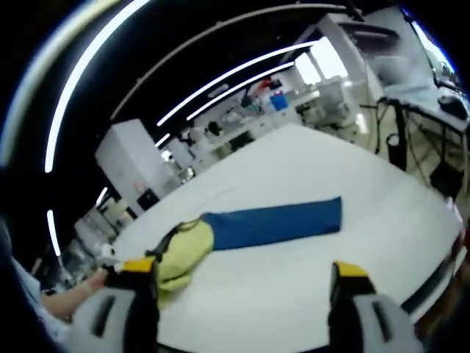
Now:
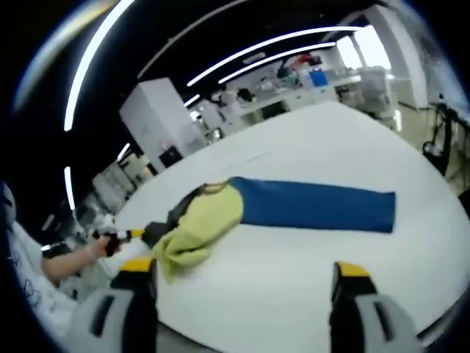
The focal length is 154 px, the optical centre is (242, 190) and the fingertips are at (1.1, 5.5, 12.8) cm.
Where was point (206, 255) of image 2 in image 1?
[188, 281]
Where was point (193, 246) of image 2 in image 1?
[176, 275]
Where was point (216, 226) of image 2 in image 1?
[193, 257]
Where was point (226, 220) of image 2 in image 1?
[201, 250]
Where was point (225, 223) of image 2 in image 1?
[200, 253]
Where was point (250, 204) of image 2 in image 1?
[220, 234]
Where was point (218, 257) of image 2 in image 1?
[198, 281]
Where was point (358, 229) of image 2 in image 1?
[311, 235]
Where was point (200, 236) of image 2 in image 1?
[181, 266]
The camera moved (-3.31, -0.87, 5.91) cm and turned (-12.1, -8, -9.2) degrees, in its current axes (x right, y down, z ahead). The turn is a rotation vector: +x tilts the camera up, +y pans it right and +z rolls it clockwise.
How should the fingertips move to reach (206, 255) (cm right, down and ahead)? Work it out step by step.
In image 1: (188, 281)
Lens distortion: too large to triangulate
Depth ≈ 29.2 cm
Right of the camera ≈ -7.4 cm
Down from the camera ≈ 13.4 cm
From the fingertips = (right, down, depth) - fingertips = (-7.4, 13.4, 29.2) - (1.1, 5.5, 12.8) = (-8.5, 7.9, 16.4) cm
Between the fingers? no
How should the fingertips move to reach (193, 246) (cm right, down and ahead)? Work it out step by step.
In image 1: (176, 275)
Lens distortion: too large to triangulate
Depth ≈ 30.4 cm
Right of the camera ≈ -10.5 cm
Down from the camera ≈ 12.1 cm
From the fingertips = (right, down, depth) - fingertips = (-10.5, 12.1, 30.4) - (1.1, 5.5, 12.8) = (-11.6, 6.6, 17.6) cm
Between the fingers? no
